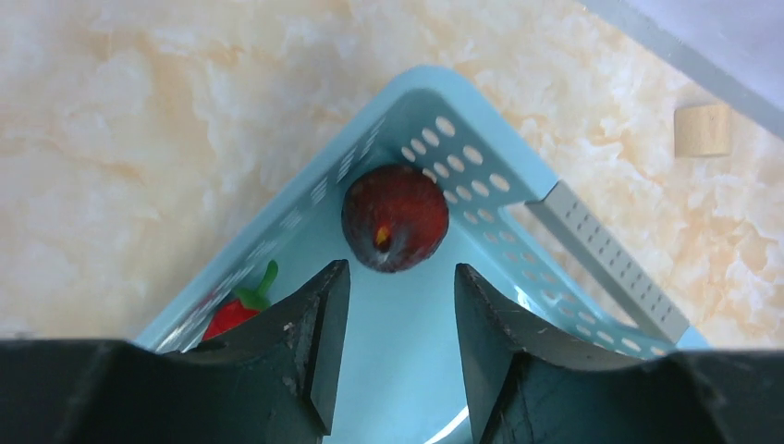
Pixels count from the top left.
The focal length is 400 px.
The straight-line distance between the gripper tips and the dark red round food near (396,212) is 3.0 centimetres.
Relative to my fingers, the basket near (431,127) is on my right.
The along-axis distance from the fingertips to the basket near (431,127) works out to 4.6 centimetres.
